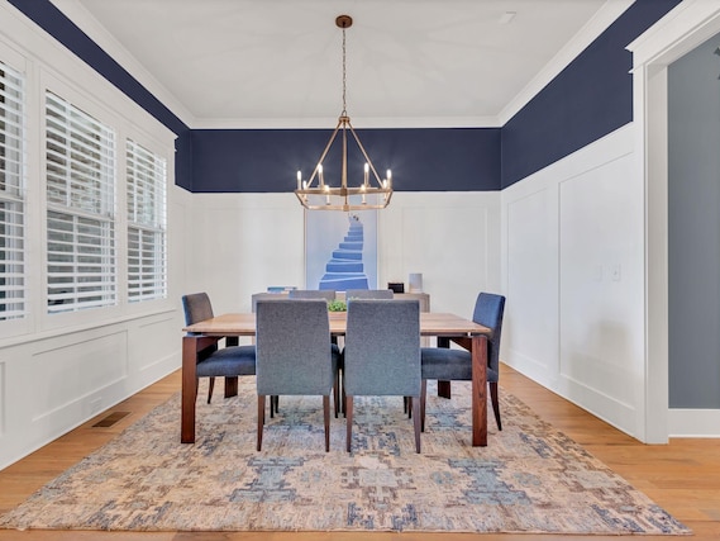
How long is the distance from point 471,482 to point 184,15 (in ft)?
11.4

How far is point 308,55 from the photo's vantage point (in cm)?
349

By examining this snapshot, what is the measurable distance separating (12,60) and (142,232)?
184 cm

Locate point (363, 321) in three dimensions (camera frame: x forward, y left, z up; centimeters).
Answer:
(243, -2, -29)

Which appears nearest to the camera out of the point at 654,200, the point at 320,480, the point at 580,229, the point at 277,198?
the point at 320,480

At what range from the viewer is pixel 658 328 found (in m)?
2.61

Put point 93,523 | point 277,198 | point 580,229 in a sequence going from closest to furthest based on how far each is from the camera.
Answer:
1. point 93,523
2. point 580,229
3. point 277,198

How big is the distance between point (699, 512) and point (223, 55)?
4.22 metres

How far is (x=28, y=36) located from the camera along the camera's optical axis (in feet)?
7.77

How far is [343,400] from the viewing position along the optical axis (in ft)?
10.3

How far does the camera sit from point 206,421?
294 cm

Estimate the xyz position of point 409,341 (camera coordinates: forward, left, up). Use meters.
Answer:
(2.44, -0.28, -0.41)

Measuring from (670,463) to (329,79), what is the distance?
12.6 ft

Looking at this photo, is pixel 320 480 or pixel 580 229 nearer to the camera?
pixel 320 480

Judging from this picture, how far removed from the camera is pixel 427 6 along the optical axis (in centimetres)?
285

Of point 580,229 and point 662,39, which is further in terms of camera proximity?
point 580,229

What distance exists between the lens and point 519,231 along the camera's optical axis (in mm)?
4582

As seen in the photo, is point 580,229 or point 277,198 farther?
point 277,198

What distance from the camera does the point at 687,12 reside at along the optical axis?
2.29 metres

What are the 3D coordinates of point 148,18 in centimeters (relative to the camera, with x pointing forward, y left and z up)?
(293, 151, 180)

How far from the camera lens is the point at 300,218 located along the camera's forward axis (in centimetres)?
508

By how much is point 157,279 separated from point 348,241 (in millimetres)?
2167

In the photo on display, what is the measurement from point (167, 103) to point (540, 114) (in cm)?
378
